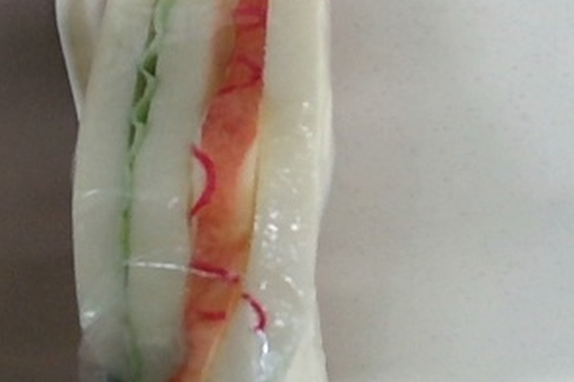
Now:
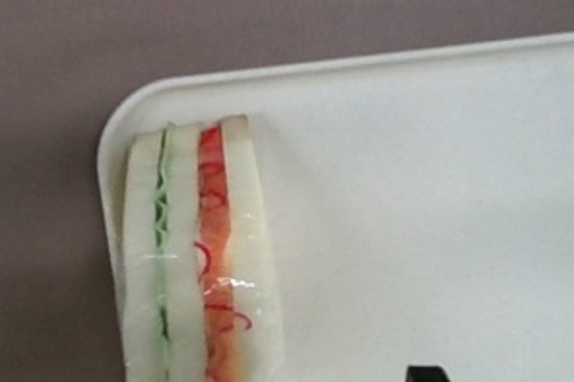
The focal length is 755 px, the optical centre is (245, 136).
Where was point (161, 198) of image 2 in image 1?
[149, 66]
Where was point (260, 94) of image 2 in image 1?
out of view
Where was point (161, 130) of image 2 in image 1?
out of view
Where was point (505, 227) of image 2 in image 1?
out of view
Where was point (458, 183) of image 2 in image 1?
out of view
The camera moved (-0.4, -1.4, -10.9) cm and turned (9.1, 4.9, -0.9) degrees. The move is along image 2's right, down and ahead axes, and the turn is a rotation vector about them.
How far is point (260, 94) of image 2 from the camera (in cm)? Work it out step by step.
Match in image 1: out of view, so can't triangulate
Depth by eye ≈ 29.4 cm
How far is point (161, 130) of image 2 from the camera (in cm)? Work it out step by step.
Match in image 1: out of view, so can't triangulate
Depth by eye ≈ 29.6 cm
